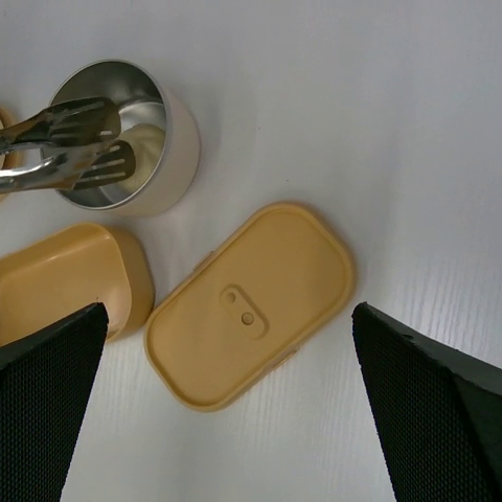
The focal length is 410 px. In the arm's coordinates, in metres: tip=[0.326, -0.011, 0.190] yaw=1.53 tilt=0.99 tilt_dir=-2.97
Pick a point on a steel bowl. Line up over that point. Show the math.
Steel bowl: at (145, 101)
Where the gripper would land: (298, 300)
Offset right in the picture ≈ -0.130 m
Offset up in the picture ≈ 0.169 m
Picture right, in the arm's axes = (cos(yaw), sin(yaw)) = (cos(1.53), sin(1.53)) = (0.041, 0.999)
Picture up, in the arm's axes = (-sin(yaw), cos(yaw)) = (-0.999, 0.041)
Move = offset right * picture right + offset up * picture up = -0.130 * (0.041, 0.999) + 0.169 * (-0.999, 0.041) = (-0.174, -0.123) m
Target = tip + move = (0.326, -0.011) + (-0.174, -0.123) = (0.152, -0.134) m
Distance to move = sqrt((-0.174)^2 + (-0.123)^2) = 0.213 m
Lined up already (within 0.02 m)? 0.213 >= 0.02, so no
